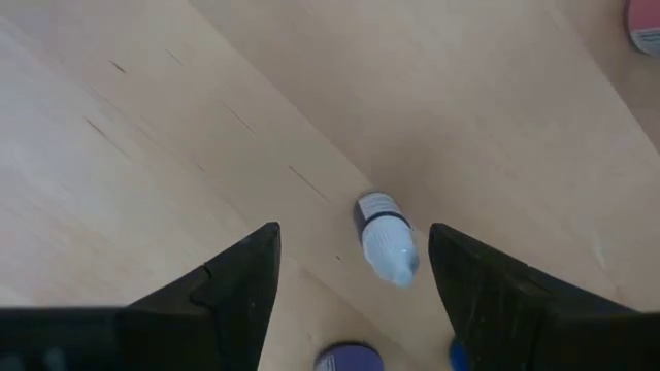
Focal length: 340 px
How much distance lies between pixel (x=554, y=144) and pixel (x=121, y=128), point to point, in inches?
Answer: 6.6 inches
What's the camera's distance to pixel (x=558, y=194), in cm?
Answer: 13.8 centimeters
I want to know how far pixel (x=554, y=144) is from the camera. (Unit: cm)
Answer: 13.2 centimeters
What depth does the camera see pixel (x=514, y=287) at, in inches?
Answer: 2.6 inches
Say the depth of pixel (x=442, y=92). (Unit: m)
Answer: 0.125 meters
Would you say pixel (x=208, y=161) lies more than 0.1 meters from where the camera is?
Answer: Yes
